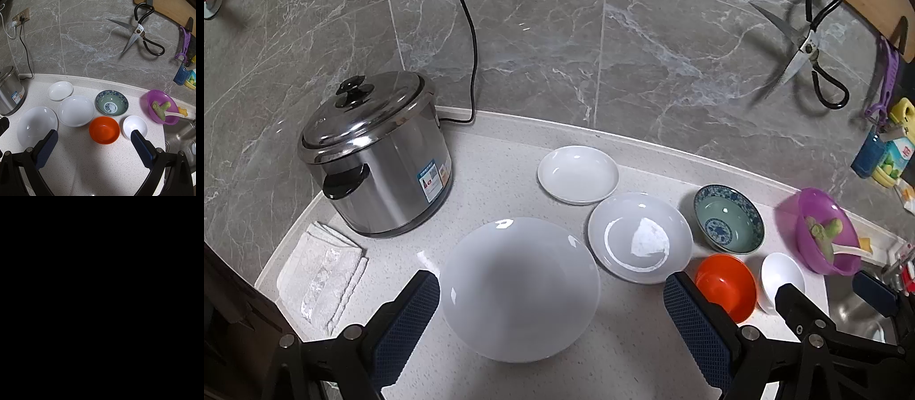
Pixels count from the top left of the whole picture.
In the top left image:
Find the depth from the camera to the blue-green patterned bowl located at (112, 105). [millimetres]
Maybe 434 millimetres.
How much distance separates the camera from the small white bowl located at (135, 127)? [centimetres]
I'd say 36.4 centimetres.
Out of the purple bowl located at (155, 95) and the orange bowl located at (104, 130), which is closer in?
The nearer one is the orange bowl.
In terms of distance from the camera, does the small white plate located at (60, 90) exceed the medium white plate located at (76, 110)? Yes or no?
yes
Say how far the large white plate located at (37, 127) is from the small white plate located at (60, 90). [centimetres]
Straight line: 23.0 centimetres.
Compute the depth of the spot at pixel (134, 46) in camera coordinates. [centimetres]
Close to 31.2 centimetres.
